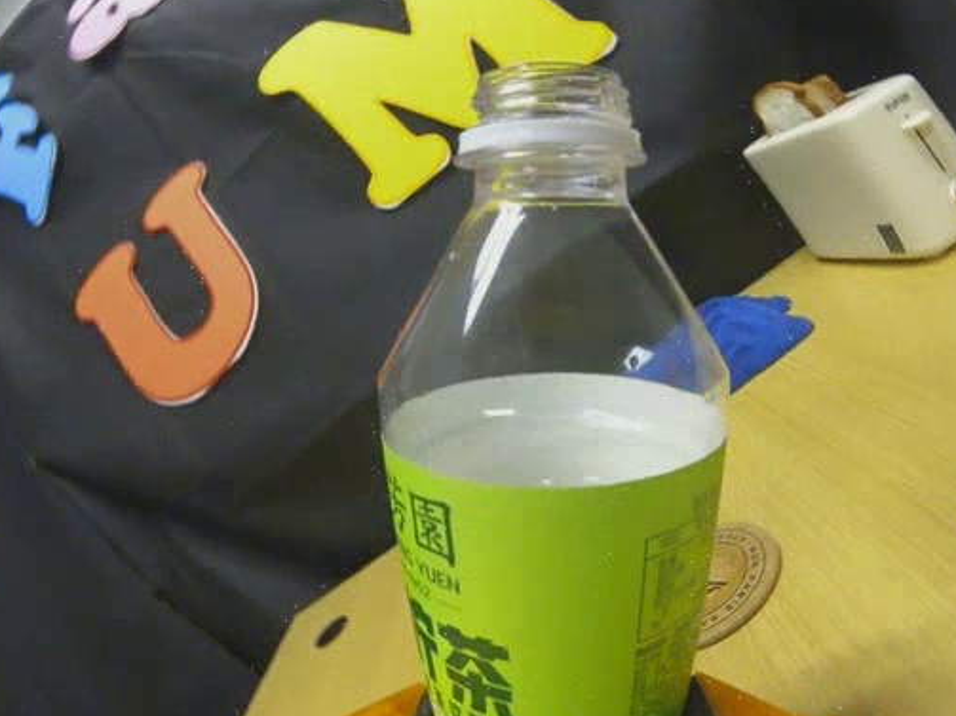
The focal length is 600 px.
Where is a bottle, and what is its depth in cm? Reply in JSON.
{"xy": [557, 376], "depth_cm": 8.5}
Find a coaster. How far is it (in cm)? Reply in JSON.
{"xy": [744, 576], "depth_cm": 28.7}
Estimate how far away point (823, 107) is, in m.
0.403
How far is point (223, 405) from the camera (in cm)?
66.7
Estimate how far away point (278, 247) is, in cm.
60.6
